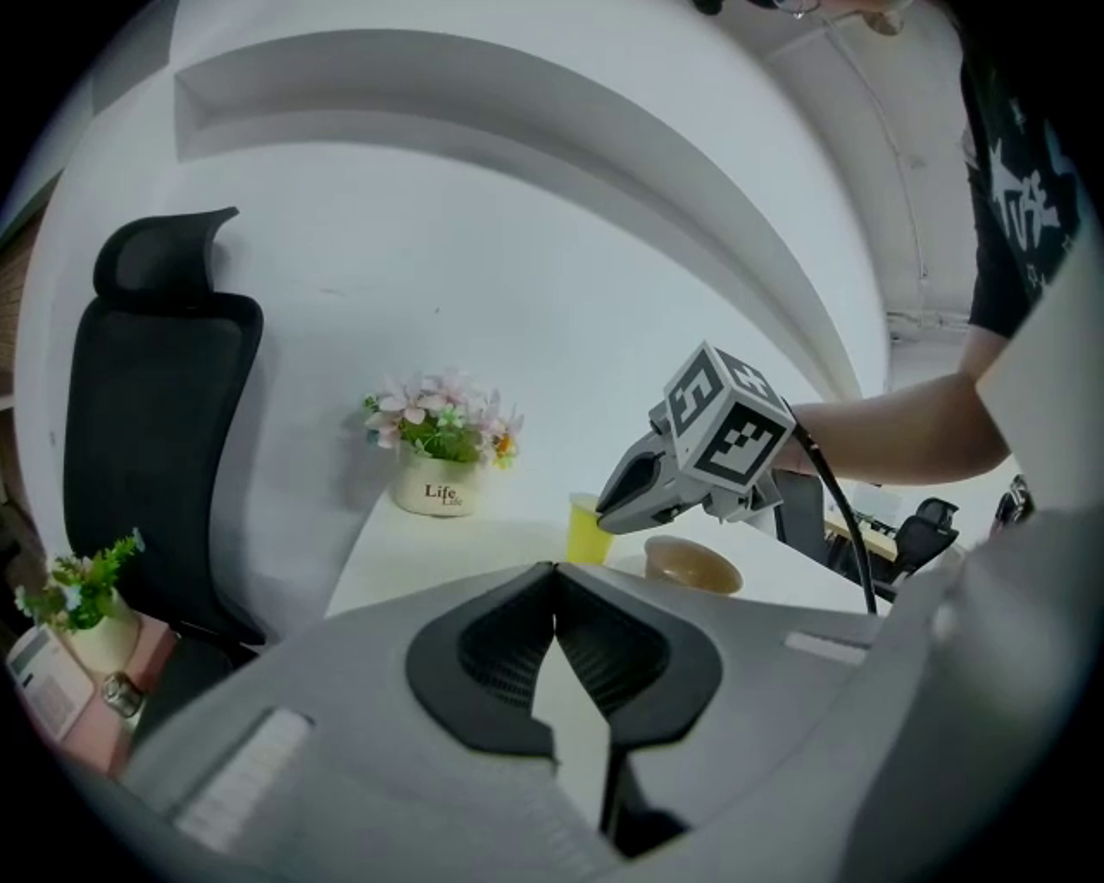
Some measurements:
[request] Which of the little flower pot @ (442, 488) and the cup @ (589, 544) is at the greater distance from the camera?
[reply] It would be the little flower pot.
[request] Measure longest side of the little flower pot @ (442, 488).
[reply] Best guess, 11.0 cm.
